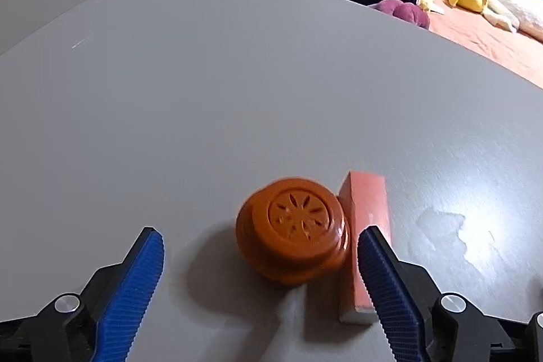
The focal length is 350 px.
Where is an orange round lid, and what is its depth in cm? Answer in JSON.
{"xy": [290, 226], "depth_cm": 12.5}
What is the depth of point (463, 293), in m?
0.14
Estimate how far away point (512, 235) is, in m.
0.16
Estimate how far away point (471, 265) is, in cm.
15.1
